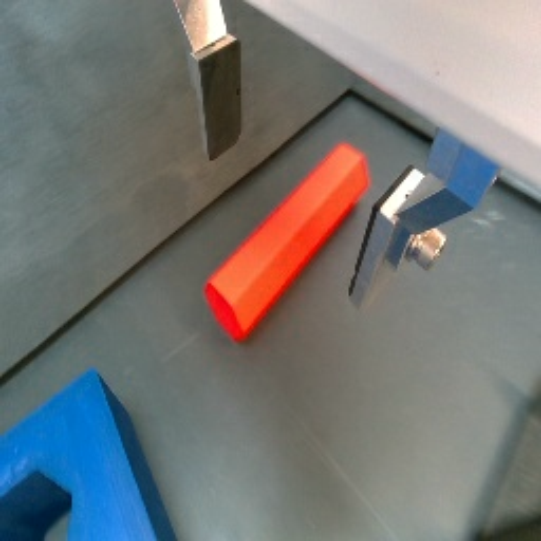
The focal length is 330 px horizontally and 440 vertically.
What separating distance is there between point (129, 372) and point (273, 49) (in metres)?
0.25

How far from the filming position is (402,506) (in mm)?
184

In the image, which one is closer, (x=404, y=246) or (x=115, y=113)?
(x=404, y=246)

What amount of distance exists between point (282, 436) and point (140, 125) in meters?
0.20

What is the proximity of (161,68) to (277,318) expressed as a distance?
0.584 ft

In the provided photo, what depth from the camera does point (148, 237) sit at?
0.874 ft

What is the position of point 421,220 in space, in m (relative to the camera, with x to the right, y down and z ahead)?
(0.048, -0.012, 0.101)

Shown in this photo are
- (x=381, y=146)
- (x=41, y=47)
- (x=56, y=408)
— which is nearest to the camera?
(x=56, y=408)

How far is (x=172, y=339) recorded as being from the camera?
0.24 m

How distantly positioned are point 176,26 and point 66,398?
229 millimetres

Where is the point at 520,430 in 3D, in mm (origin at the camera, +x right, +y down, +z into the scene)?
(155, 71, 198)

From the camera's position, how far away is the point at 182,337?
0.24 metres

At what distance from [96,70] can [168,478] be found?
0.22 meters

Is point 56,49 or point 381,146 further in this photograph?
point 381,146

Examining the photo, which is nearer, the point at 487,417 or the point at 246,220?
the point at 487,417

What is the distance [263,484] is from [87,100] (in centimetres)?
23.4

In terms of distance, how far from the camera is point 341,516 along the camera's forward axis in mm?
183

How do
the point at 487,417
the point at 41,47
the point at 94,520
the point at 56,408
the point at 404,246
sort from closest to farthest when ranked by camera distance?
the point at 404,246, the point at 94,520, the point at 56,408, the point at 487,417, the point at 41,47

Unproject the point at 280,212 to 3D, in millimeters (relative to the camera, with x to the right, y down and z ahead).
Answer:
(12, -33, 245)

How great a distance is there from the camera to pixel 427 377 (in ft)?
0.72

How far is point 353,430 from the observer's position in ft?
0.67

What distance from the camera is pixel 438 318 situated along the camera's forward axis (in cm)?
24.0

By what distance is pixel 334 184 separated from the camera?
25.8 cm
